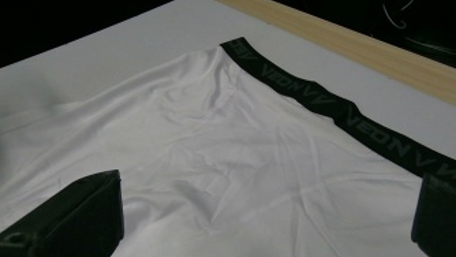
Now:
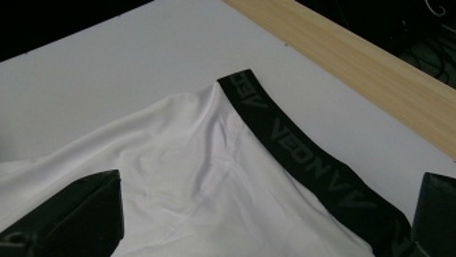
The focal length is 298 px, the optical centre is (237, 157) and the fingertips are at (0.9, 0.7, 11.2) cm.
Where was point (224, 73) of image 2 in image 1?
[224, 40]
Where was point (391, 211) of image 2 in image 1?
[345, 101]
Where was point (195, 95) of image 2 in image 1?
[205, 52]
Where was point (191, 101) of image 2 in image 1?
[202, 57]
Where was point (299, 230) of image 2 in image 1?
[285, 119]
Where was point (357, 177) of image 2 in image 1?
[322, 87]
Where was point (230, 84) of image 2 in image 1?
[229, 46]
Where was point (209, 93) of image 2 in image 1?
[214, 52]
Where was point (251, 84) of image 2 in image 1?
[245, 45]
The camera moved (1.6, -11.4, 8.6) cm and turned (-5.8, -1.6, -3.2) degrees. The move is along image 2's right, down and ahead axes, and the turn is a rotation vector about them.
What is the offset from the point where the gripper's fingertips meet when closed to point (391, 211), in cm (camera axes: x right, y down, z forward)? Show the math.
Match in image 1: (345, 101)
Lens distortion: small
With the camera's turn undone = (345, 101) rotated by (5.8, 1.6, 3.2) degrees = (361, 75)
Shift in y = 75 - 211 = -136 px
Pixels from centre = 75 - 157 = -82 px
Depth = (focal length × move down - pixels from centre × move ahead) / shift = (298 × (-11.4) - (-82) × 8.6) / (-136) = (-3397.2 - (-705.2)) / (-136) = -2692 / (-136) = 19.8 cm
Right of the camera = (x - centre x) × depth / focal length = (391 - 237) × 19.8 / 298 = 10.2 cm
Down from the camera = (y - centre y) × depth / focal length = (211 - 157) × 19.8 / 298 = 3.6 cm
From the fingertips = (right, down, depth) - fingertips = (10.2, 3.6, 19.8) - (0.9, 0.7, 11.2) = (9.3, 2.9, 8.6) cm
Is that point where the fingertips would close? no
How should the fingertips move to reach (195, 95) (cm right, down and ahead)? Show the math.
Match in image 1: (205, 52)
Lens distortion: small
With the camera's turn undone = (205, 52) rotated by (5.8, 1.6, 3.2) degrees = (219, 16)
Shift in y = 16 - 95 = -79 px
Pixels from centre = 16 - 157 = -141 px
Depth = (focal length × move down - pixels from centre × move ahead) / shift = (298 × (-11.4) - (-141) × 8.6) / (-79) = (-3397.2 - (-1212.6)) / (-79) = -2184.6 / (-79) = 27.7 cm
Right of the camera = (x - centre x) × depth / focal length = (195 - 237) × 27.7 / 298 = -3.9 cm
Down from the camera = (y - centre y) × depth / focal length = (95 - 157) × 27.7 / 298 = -5.8 cm
From the fingertips = (right, down, depth) - fingertips = (-3.9, -5.8, 27.7) - (0.9, 0.7, 11.2) = (-4.8, -6.5, 16.5) cm
Is that point where the fingertips would close? no
